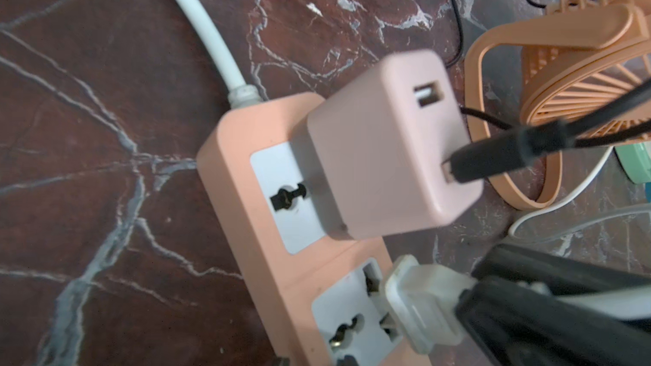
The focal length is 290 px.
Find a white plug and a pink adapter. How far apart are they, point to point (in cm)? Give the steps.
White plug: pixel (423, 304), depth ≈ 8.8 cm
Pink adapter: pixel (387, 148), depth ≈ 7.0 cm
Difference in the image plane ≈ 4.4 cm
Depth difference = 8.8 − 7.0 = 1.8 cm
Straight-line distance = √(difference in the image plane² + depth difference²) = √(4.4² + 1.8²) = 4.8 cm
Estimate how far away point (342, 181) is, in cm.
8.5
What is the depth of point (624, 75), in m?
0.169
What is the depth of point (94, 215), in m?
0.095
